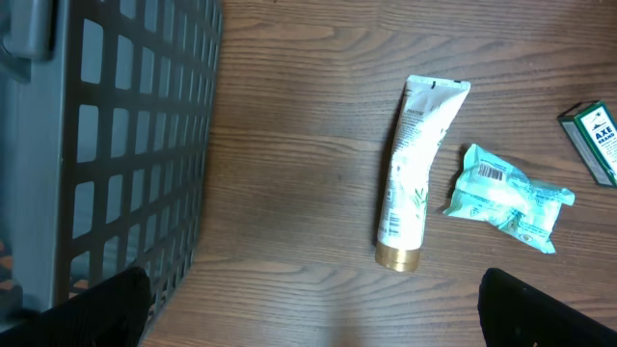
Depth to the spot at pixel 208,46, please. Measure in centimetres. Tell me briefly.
The depth is 30.5 cm.
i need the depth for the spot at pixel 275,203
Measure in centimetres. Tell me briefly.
38.2 cm or so.
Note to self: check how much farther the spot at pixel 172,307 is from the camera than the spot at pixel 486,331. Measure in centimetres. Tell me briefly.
Looks like 32.4 cm.
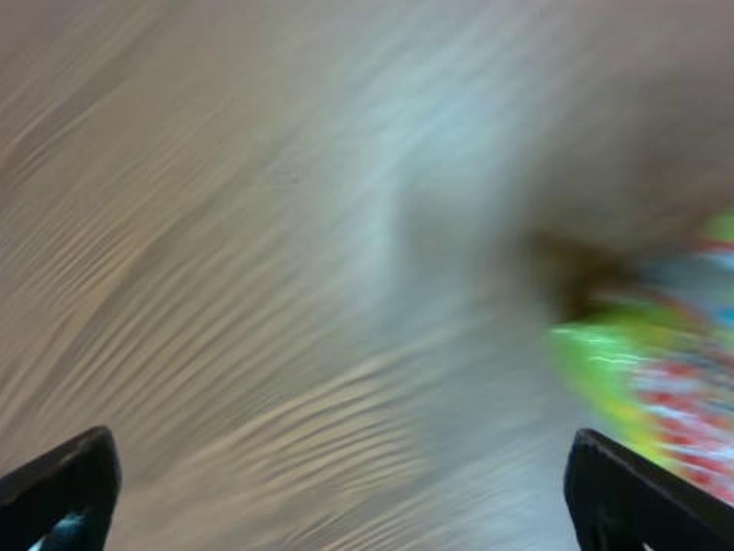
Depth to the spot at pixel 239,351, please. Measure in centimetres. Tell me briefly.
The depth is 28.2 cm.
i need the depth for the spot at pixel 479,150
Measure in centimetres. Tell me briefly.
22.8 cm or so.
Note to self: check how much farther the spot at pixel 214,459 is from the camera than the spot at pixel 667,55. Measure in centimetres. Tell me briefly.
Looks like 10.1 cm.
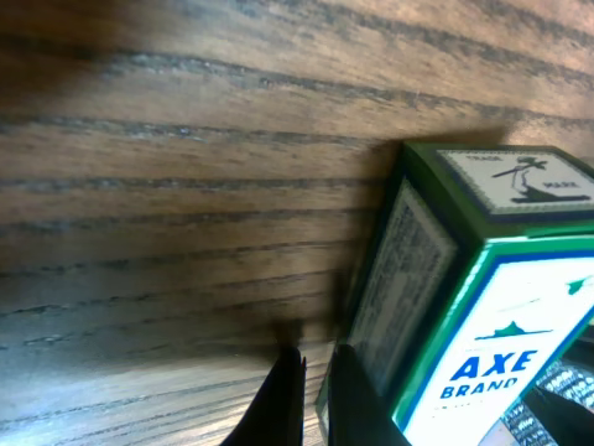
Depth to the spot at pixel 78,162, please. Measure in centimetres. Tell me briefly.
The depth is 4.4 cm.
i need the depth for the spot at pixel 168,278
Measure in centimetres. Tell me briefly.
6.1 cm or so.
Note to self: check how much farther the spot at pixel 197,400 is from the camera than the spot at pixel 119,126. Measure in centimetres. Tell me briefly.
Looks like 4.4 cm.
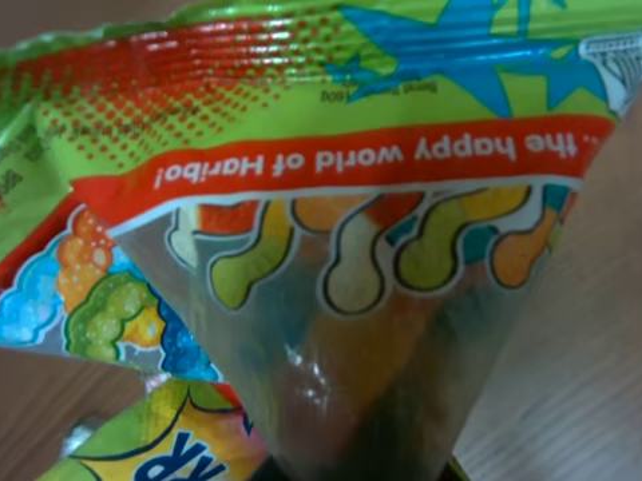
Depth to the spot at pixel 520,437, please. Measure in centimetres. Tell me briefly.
The depth is 38.1 cm.
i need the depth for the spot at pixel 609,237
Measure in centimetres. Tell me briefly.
36.5 cm or so.
